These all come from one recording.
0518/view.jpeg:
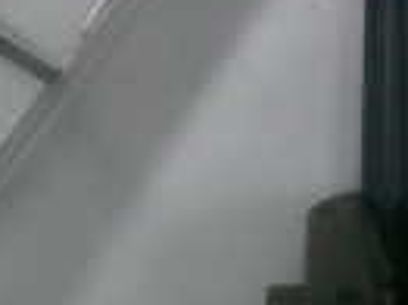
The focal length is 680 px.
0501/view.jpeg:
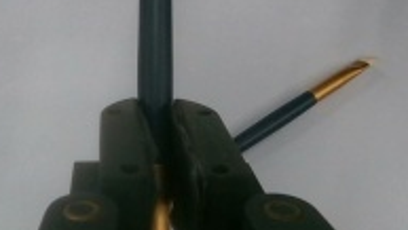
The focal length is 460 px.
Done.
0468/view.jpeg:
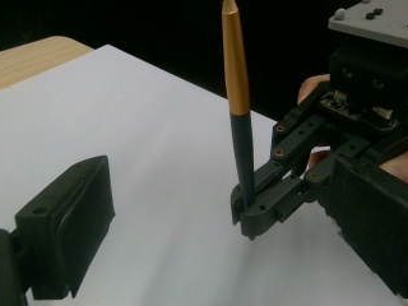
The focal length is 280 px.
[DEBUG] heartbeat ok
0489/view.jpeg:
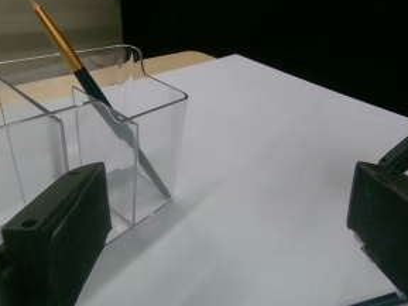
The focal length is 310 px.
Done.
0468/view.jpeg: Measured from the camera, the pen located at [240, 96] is 9.3 centimeters away.
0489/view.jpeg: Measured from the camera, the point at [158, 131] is 17.7 centimeters away.
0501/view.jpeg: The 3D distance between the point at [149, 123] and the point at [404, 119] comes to 18.7 centimeters.
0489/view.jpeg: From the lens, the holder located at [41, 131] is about 11.7 centimeters away.
